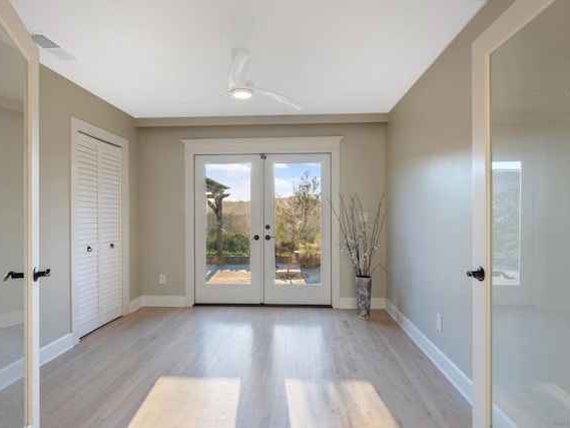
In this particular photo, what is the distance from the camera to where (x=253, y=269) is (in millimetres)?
3990

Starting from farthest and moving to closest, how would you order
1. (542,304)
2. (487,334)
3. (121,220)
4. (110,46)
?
(121,220), (110,46), (487,334), (542,304)

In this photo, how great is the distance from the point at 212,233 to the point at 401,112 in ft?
8.91

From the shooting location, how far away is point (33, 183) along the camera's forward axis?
139 centimetres

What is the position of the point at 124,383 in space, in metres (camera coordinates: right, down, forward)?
(-1.17, 1.23, 2.19)

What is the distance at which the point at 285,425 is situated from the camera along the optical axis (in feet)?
5.74

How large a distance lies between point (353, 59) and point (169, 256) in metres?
3.19

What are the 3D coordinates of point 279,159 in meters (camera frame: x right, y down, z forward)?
(-0.07, -0.71, 3.98)

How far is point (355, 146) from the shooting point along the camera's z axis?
154 inches

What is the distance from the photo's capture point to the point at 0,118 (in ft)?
4.02

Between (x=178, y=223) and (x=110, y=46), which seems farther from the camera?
(x=178, y=223)

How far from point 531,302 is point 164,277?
3.85 meters

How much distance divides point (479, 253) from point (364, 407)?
1213 mm

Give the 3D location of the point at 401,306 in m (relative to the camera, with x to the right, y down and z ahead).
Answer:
(1.28, 1.02, 3.33)

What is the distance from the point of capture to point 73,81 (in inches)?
111

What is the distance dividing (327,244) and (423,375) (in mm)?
1917

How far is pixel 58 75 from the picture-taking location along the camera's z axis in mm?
2665

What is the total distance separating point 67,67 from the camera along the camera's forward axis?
2.54 metres

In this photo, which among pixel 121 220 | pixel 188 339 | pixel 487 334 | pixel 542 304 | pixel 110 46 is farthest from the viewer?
pixel 121 220

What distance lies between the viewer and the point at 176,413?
1.86 metres

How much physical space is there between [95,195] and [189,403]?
2.36 meters

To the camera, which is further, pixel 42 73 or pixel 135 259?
pixel 135 259
